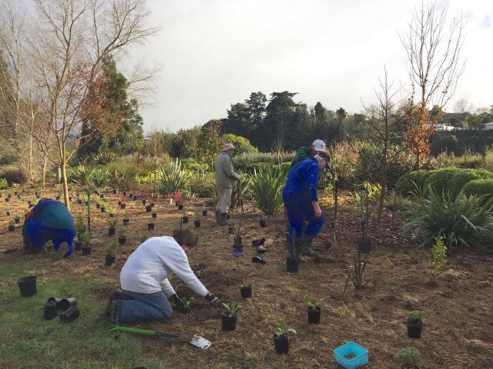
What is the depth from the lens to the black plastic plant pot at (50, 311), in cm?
348.0
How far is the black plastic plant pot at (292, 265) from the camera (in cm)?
467.6
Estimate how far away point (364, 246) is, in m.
5.133
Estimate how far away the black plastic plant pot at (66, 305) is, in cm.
363.1
